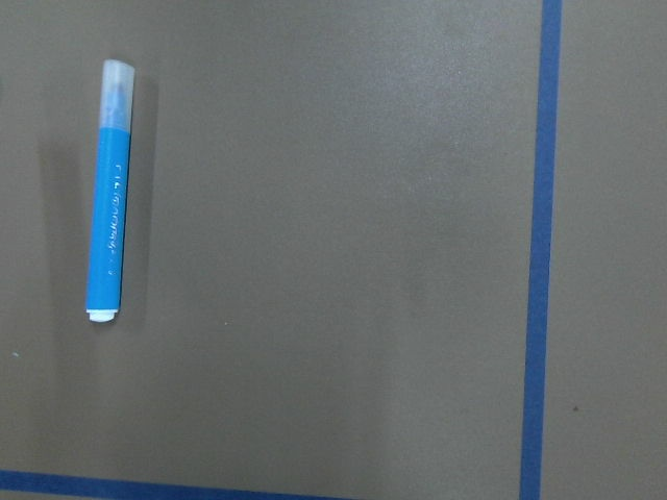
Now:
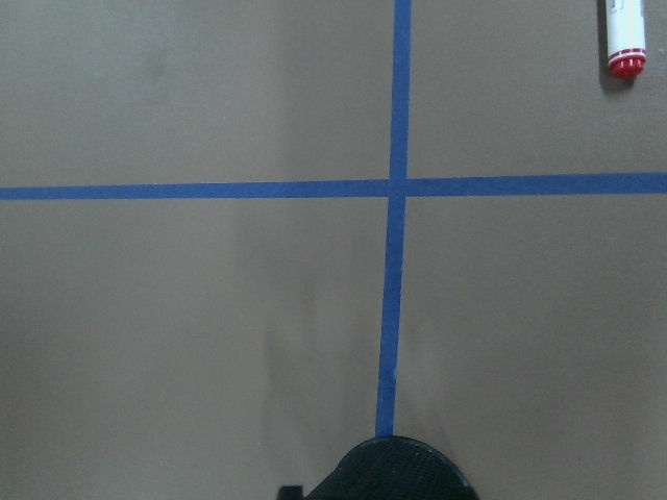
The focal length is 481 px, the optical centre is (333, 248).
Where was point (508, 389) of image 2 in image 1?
out of view
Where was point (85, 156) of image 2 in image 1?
out of view
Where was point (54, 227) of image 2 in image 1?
out of view
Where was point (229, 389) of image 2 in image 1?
out of view
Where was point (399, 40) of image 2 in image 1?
out of view
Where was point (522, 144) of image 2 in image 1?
out of view
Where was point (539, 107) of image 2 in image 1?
out of view
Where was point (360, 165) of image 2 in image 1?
out of view
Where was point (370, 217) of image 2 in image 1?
out of view
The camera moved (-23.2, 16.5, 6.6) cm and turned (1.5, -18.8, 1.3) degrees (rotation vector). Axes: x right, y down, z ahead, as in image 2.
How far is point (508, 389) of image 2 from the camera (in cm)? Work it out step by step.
In image 1: out of view, so can't triangulate
Depth ≈ 23.7 cm
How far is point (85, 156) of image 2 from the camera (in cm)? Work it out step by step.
In image 1: out of view, so can't triangulate
Depth ≈ 35.2 cm
